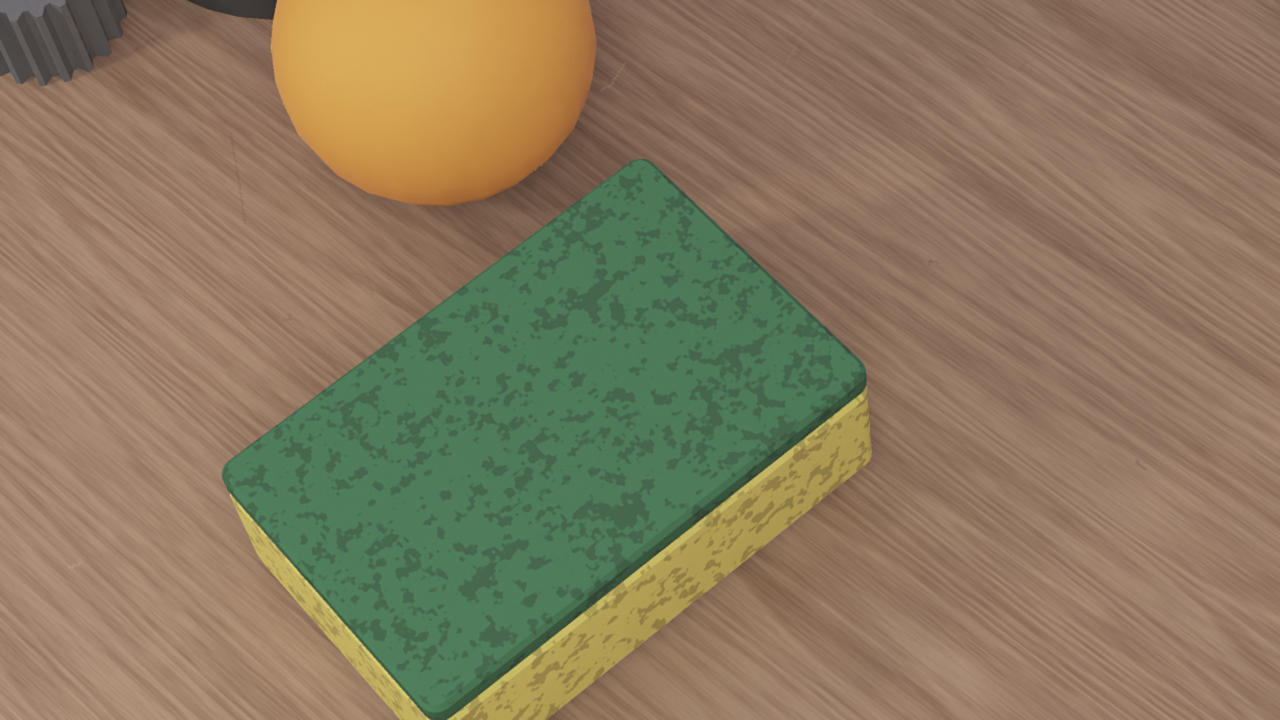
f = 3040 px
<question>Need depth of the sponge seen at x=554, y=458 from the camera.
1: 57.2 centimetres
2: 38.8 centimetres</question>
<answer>1</answer>
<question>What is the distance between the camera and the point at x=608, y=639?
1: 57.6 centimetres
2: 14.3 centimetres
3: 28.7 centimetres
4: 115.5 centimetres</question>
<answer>1</answer>
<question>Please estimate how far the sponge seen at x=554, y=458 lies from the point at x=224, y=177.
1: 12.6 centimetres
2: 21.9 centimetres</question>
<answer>1</answer>
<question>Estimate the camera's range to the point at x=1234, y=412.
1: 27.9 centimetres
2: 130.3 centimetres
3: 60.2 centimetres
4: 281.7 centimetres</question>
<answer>3</answer>
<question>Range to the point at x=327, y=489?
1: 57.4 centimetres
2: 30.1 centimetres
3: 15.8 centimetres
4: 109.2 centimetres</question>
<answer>1</answer>
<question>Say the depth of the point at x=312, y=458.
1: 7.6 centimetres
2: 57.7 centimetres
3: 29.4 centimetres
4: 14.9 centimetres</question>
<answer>2</answer>
